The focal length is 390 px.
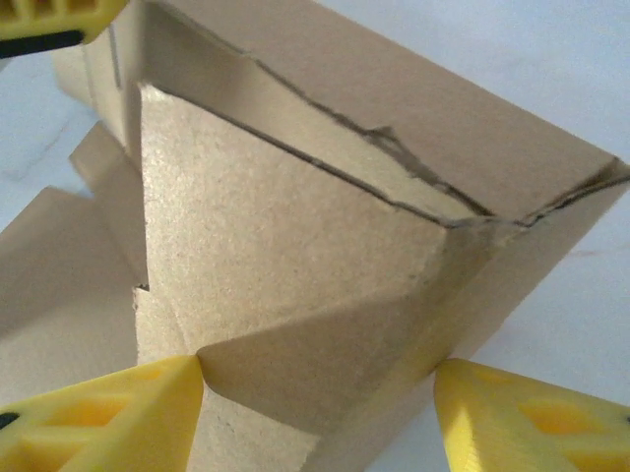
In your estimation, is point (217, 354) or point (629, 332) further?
point (629, 332)

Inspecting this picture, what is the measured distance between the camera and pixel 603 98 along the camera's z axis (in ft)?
0.643

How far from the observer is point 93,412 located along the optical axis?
0.222ft

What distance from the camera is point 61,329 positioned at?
10.84 inches

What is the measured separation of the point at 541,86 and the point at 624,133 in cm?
4.8

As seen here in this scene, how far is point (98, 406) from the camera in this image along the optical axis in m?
0.068

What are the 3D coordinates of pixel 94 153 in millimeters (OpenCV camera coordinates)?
(-192, -72, 337)

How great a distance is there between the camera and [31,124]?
398 mm

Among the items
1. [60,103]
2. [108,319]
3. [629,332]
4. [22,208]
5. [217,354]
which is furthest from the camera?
[60,103]

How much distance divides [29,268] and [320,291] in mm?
335

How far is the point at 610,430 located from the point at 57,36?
0.183 metres

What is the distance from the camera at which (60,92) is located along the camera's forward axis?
0.399m

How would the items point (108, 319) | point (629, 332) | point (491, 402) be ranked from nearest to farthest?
1. point (491, 402)
2. point (629, 332)
3. point (108, 319)

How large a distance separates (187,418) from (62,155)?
14.19 inches

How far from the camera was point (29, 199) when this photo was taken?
0.352 metres

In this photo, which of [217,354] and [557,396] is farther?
[217,354]

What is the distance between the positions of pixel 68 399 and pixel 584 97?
0.816 ft

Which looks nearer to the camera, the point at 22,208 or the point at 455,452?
the point at 455,452

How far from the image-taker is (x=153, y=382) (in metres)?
0.075

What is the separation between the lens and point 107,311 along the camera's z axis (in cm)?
27.0

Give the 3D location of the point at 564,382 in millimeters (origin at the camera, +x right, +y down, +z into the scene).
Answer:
(106, 61, 161)

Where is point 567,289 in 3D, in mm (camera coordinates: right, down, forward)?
(114, 24, 172)

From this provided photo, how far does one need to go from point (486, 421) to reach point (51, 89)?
0.499 m
